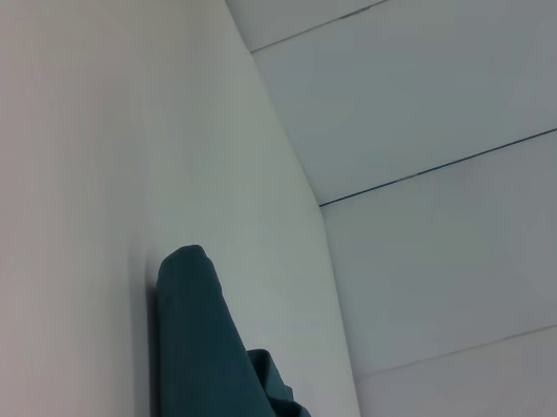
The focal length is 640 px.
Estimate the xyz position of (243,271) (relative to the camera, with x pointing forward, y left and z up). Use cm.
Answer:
(57.2, 3.2, -5.7)

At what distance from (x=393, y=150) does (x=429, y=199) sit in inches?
4.34

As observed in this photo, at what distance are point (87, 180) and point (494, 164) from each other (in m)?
0.95

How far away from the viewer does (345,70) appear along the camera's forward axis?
1022 mm

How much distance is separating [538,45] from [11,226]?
37.72 inches

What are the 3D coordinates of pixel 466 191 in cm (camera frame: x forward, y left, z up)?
(114.4, -33.3, 3.0)

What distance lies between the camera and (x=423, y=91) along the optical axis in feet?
3.50

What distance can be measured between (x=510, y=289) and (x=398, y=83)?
37.3cm

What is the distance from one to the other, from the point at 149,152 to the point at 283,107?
642 mm

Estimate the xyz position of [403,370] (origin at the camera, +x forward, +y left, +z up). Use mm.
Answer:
(996, -194, -253)

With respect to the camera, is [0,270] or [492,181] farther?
[492,181]

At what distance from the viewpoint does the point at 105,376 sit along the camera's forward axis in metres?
0.29

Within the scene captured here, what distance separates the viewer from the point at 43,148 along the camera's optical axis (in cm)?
30.0

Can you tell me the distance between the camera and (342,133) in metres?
1.12

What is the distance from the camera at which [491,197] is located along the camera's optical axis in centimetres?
111.7

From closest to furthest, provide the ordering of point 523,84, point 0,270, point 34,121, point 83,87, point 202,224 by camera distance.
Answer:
point 0,270
point 34,121
point 83,87
point 202,224
point 523,84

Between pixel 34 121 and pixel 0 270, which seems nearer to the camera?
pixel 0 270

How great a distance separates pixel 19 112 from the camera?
29.1cm

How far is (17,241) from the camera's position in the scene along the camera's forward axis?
25.7 centimetres

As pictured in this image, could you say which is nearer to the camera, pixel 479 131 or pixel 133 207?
pixel 133 207

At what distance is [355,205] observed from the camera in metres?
1.23

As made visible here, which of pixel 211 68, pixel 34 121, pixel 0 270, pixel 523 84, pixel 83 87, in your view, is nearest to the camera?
pixel 0 270

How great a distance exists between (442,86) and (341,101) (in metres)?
0.17
